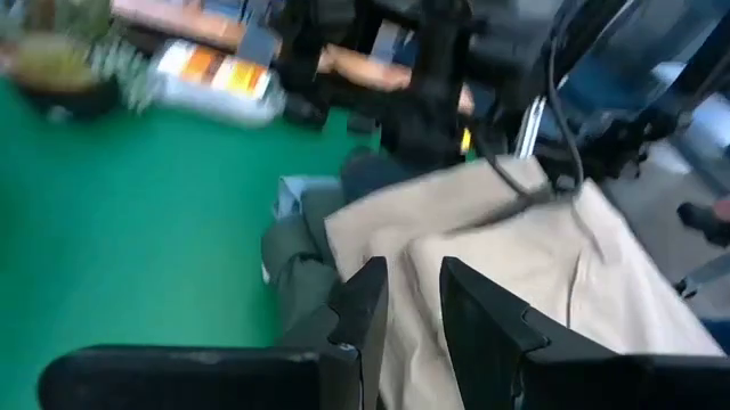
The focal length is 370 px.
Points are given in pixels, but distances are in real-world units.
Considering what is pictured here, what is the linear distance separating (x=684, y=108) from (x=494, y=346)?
2.307 ft

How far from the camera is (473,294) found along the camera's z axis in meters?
0.08

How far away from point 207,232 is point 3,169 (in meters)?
0.19

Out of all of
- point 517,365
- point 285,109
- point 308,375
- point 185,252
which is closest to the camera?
point 308,375

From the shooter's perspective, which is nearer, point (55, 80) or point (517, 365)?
point (517, 365)

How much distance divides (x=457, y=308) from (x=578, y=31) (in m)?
0.55

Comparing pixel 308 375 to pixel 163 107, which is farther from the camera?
pixel 163 107

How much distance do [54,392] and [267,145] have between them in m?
0.46

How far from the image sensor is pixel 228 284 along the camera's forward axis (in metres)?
0.34

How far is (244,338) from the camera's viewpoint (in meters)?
0.32

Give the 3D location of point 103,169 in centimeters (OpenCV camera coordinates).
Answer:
(-27.5, -4.1, 37.9)

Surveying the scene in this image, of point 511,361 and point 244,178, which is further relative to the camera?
point 244,178

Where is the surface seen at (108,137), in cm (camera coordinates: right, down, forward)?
(-28.5, -7.9, 40.2)

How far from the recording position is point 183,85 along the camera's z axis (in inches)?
17.49

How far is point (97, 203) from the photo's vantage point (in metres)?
0.35

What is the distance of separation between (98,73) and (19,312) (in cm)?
24.5

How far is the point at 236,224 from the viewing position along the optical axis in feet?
1.27

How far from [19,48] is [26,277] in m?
0.23

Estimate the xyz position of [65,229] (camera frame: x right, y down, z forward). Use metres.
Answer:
(-0.274, 0.019, 0.331)

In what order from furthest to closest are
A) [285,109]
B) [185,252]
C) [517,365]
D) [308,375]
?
[285,109] > [185,252] > [517,365] > [308,375]

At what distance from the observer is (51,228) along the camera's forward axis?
327mm

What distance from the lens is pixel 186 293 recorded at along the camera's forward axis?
0.33 metres

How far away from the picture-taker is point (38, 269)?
0.30 m
